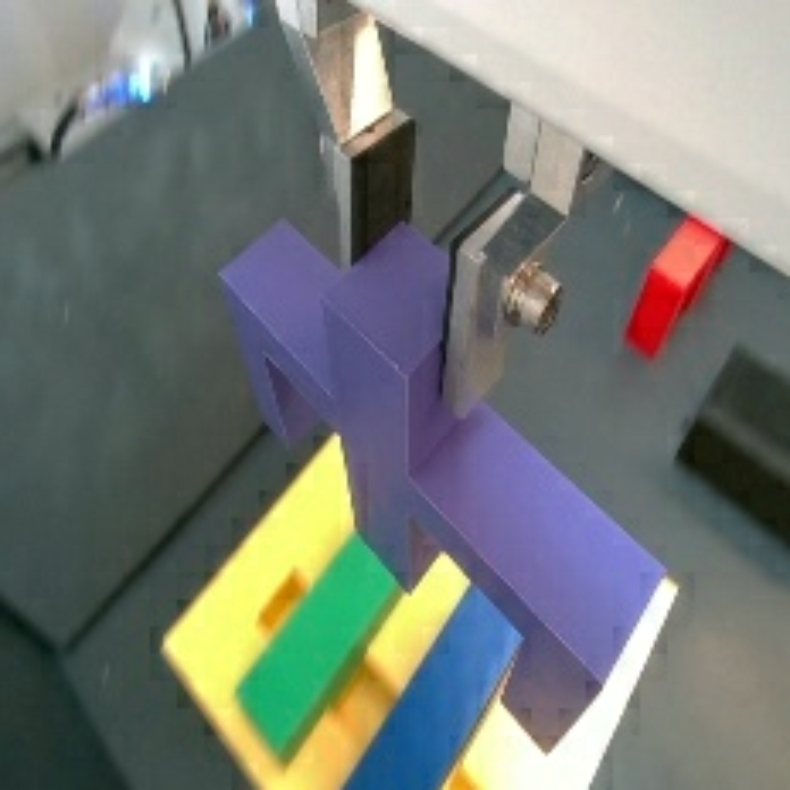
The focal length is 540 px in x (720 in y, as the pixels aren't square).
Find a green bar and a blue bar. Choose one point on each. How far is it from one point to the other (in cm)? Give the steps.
Green bar: at (318, 645), depth ≈ 29.7 cm
Blue bar: at (430, 720), depth ≈ 27.9 cm
Gap in the image plane ≈ 6.6 cm
Depth gap = 29.7 − 27.9 = 1.8 cm
Total distance = √(gap in the image plane² + depth gap²) = √(6.6² + 1.8²) = 6.8 cm
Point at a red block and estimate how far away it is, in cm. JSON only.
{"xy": [675, 284], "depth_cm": 42.8}
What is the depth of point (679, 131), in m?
0.06
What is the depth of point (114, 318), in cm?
38.4
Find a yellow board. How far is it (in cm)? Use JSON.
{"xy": [233, 597], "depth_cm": 33.8}
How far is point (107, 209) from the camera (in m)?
0.38
